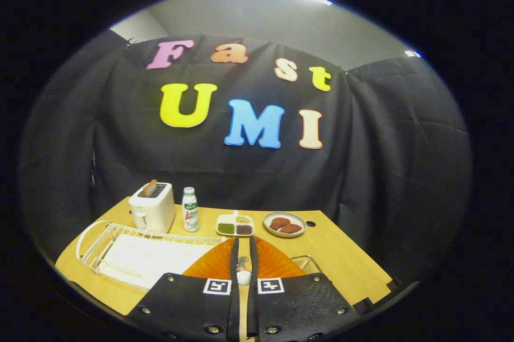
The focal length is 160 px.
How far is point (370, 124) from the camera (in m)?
0.769
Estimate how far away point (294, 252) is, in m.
0.462
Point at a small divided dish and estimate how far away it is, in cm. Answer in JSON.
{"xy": [233, 221], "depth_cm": 62.8}
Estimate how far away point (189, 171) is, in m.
0.811
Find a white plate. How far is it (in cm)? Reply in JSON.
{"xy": [297, 220], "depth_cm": 65.7}
